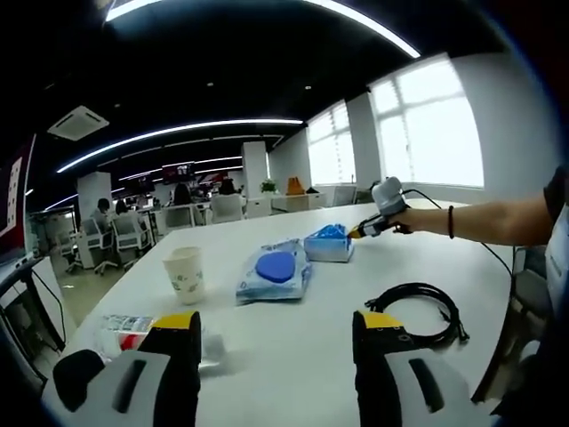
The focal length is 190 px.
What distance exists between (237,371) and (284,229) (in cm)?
62.8

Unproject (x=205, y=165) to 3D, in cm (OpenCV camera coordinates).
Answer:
(-224.8, -175.2, 502.6)

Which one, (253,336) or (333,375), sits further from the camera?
(253,336)

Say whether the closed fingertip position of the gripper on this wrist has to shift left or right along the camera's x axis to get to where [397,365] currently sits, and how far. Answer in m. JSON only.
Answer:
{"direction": "right", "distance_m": 0.048}

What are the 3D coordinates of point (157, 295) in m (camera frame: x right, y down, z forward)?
(-0.246, 0.140, 0.295)

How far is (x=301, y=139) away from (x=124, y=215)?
4505 mm

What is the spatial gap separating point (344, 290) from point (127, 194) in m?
5.344

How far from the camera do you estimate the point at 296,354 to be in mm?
169

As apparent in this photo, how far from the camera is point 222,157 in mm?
5143

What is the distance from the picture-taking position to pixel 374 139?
259.6cm

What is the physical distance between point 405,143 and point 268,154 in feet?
14.333

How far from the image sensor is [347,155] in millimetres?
3366

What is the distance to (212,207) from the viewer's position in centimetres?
258.7

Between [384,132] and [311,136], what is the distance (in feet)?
7.709

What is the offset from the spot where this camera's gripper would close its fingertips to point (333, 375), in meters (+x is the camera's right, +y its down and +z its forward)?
(0.052, 0.094, 0.008)

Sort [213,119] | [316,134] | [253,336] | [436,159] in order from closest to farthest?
[253,336]
[436,159]
[213,119]
[316,134]

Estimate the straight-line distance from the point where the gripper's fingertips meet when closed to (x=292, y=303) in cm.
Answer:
16.2

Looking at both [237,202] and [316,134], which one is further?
[316,134]

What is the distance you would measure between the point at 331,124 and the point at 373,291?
4177 millimetres

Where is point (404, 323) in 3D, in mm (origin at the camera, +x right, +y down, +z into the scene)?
(153, 124, 177)

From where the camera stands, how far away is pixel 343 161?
349.5 cm

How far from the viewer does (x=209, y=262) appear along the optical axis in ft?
1.528

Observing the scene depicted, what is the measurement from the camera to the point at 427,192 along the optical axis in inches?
74.63

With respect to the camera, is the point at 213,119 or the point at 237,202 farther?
the point at 213,119

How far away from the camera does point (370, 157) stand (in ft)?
9.111

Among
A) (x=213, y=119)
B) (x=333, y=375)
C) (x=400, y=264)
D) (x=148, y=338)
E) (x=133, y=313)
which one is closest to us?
(x=148, y=338)

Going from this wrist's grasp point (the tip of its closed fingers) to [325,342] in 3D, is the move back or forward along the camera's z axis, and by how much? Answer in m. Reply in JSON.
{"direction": "forward", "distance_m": 0.057}
